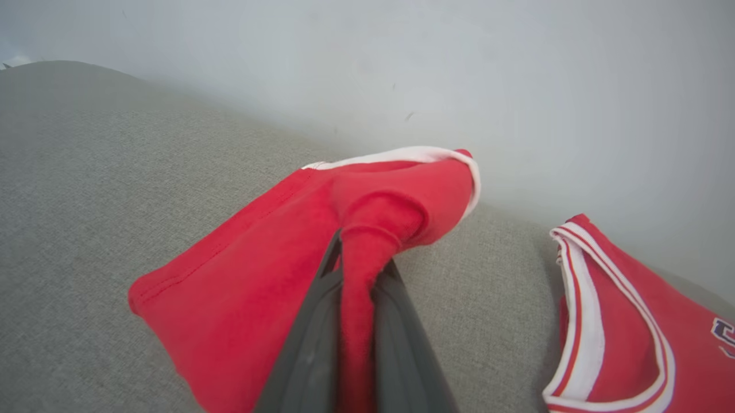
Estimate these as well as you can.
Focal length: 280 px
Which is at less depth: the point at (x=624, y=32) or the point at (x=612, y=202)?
the point at (x=624, y=32)
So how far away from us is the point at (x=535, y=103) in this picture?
approx. 0.317m
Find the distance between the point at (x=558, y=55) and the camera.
approx. 0.281m
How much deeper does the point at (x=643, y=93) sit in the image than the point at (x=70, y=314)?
approx. 0.150m
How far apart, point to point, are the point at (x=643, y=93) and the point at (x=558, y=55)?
approx. 0.096m
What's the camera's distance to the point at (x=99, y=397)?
approx. 0.110m
